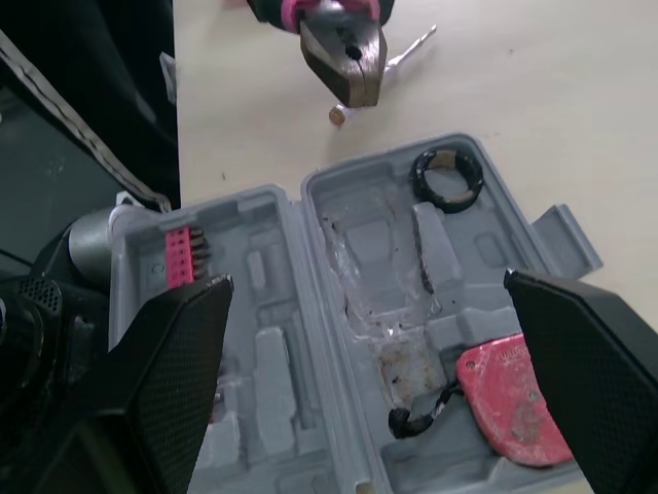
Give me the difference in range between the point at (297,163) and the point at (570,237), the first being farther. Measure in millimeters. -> Depth difference is 94 mm.
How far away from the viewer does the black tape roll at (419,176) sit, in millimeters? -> Estimated at 259 mm.
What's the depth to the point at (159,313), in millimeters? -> 72 mm.
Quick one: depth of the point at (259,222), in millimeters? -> The point at (259,222) sits about 269 mm away.
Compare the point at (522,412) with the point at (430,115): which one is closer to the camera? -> It looks like the point at (522,412) is nearer.
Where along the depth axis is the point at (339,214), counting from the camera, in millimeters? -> Close to 269 mm.
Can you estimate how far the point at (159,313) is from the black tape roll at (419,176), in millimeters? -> About 214 mm.
